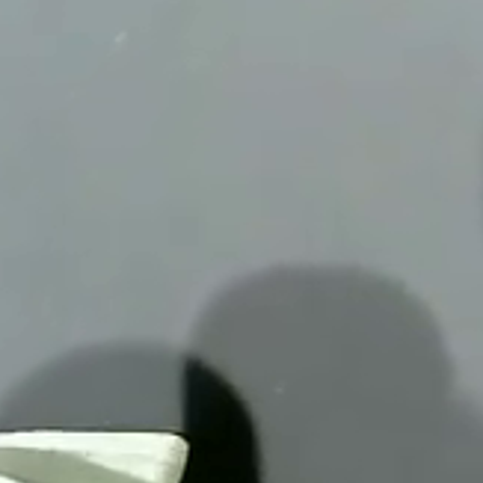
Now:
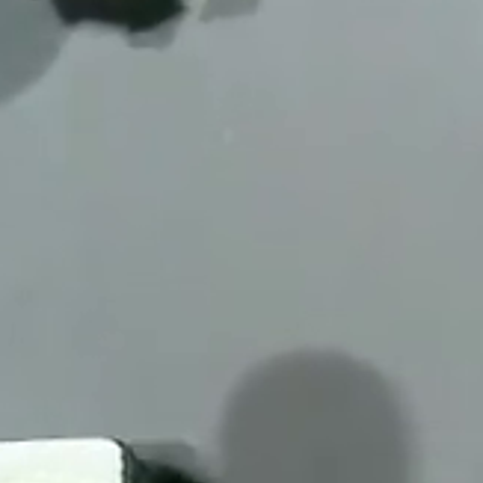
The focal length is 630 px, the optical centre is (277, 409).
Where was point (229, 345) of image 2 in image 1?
[62, 311]
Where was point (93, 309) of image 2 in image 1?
out of view
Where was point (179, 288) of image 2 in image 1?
[13, 229]
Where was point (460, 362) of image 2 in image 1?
[387, 376]
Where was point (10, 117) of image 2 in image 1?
out of view
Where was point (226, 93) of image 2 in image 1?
out of view
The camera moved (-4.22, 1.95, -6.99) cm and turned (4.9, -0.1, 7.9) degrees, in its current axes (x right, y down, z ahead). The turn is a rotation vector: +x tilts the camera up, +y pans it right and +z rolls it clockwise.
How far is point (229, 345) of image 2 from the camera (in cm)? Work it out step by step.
Same point in image 1: (62, 311)
Lens distortion: too large to triangulate
Depth by eye ≈ 23.4 cm
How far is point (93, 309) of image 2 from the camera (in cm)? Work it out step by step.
Same point in image 1: out of view, so can't triangulate
Depth by eye ≈ 23.2 cm
